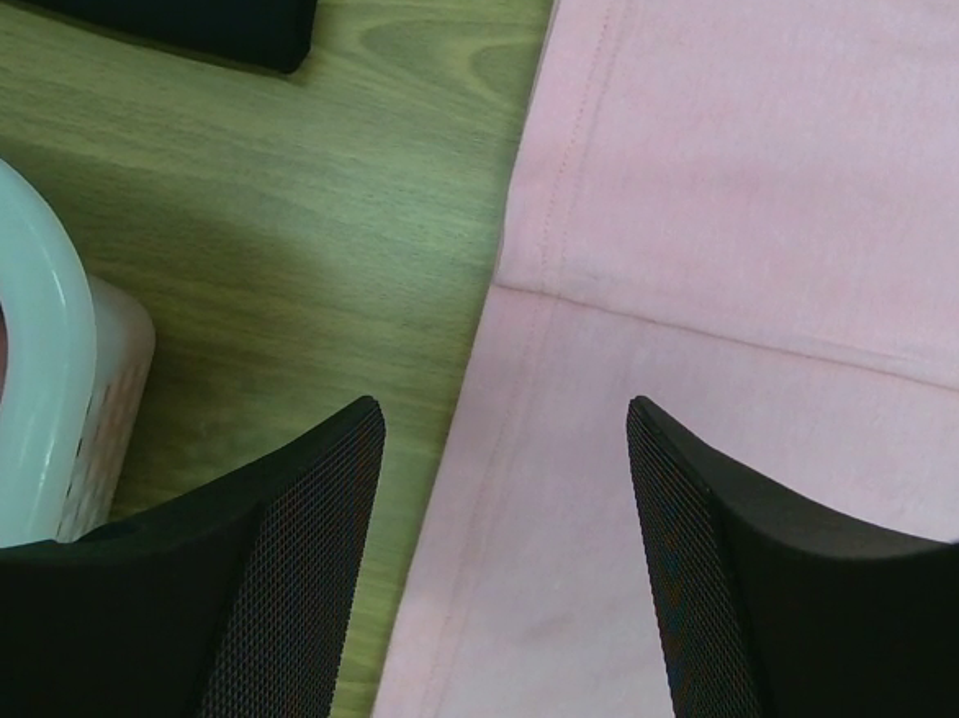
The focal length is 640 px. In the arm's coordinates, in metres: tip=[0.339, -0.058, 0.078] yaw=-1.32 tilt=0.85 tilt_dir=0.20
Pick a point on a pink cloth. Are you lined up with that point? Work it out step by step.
Pink cloth: pixel (776, 219)
Spot straight below the gripper: (499, 374)
Error right in the image ≈ 0.094 m
Error up in the image ≈ 0.052 m
Image right, in the arm's axes = (cos(yaw), sin(yaw)) = (cos(-1.32), sin(-1.32)) = (0.248, -0.969)
Image up, in the arm's axes = (-sin(yaw), cos(yaw)) = (0.969, 0.248)
Move = error right · image right + error up · image up = 0.094 · (0.248, -0.969) + 0.052 · (0.969, 0.248) = (0.074, -0.078) m
Target = tip + move = (0.339, -0.058) + (0.074, -0.078) = (0.413, -0.136) m
Length of the move = √(0.074² + (-0.078)²) = 0.108 m
Lined up (within 0.02 m)? 0.108 ≥ 0.02, so no
